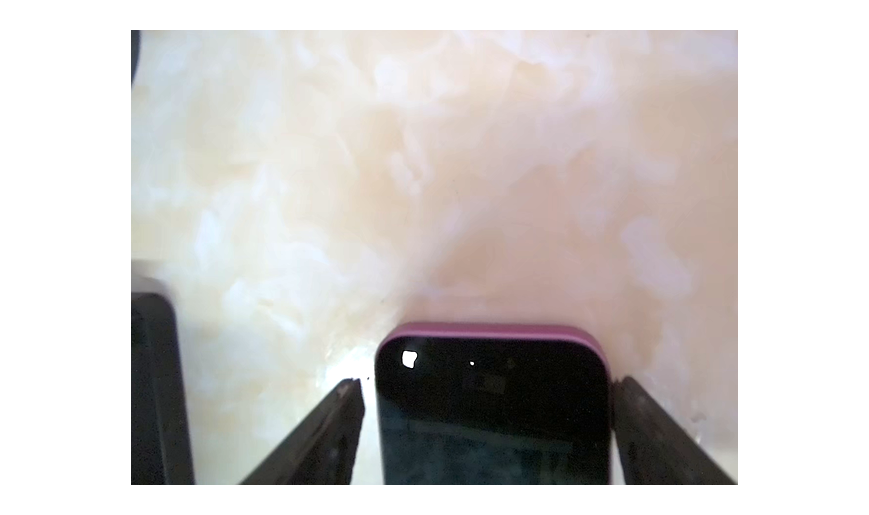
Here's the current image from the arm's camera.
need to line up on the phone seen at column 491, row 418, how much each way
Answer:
4 mm to the right, then 9 mm down.
